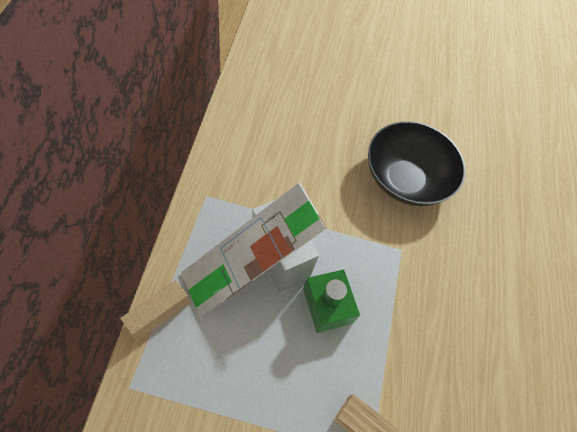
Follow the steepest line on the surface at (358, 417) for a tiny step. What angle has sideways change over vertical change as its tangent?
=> ~90 deg
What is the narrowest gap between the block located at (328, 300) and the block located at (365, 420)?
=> ~93 mm
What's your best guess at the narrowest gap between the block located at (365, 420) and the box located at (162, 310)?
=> ~253 mm
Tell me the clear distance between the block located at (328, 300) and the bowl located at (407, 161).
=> ~154 mm
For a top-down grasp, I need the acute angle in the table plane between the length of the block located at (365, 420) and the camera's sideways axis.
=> ~36 deg
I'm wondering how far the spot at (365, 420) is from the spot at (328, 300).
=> ~158 mm
